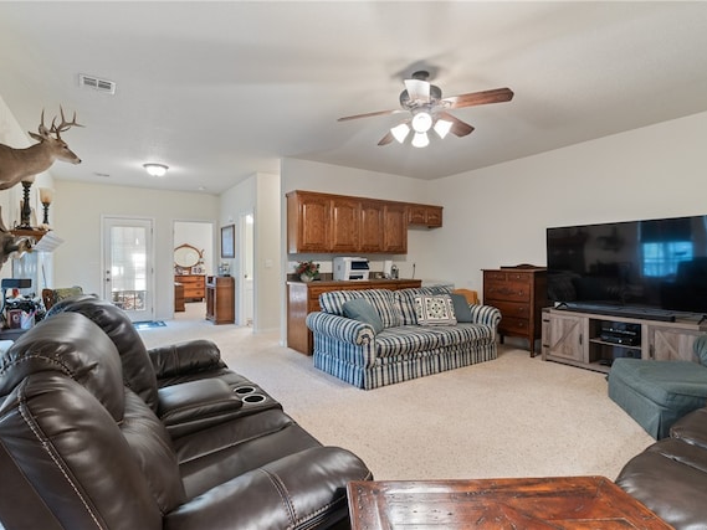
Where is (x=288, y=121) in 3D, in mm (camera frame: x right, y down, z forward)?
(-671, -1480, 3643)

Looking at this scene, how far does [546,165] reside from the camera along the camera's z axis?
16.1ft

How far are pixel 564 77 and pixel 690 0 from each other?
0.82 m

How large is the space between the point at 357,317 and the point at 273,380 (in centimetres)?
108

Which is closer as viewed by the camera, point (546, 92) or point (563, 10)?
point (563, 10)

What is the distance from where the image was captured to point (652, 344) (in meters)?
3.64

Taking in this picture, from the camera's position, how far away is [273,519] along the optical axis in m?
0.87

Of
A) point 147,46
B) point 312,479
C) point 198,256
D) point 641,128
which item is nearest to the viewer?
point 312,479

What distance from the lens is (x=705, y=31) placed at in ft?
7.78

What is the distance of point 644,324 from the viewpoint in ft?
12.1

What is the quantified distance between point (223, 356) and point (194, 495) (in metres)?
3.62

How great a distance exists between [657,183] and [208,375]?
15.8 ft

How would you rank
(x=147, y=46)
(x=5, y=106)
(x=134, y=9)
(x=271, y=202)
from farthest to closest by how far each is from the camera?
1. (x=271, y=202)
2. (x=5, y=106)
3. (x=147, y=46)
4. (x=134, y=9)

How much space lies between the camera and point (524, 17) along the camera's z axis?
216 cm

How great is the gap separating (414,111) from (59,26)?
7.83ft

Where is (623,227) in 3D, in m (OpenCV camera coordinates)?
(2.86, -0.40, 3.94)

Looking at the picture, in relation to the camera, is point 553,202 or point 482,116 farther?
point 553,202

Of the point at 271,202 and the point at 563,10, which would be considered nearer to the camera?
the point at 563,10

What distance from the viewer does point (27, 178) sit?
289cm

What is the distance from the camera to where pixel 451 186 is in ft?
20.2

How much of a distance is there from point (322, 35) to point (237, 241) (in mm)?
5078

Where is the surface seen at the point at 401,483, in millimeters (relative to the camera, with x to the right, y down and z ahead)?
(139, 640, 1054)

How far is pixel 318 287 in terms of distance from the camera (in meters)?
4.64
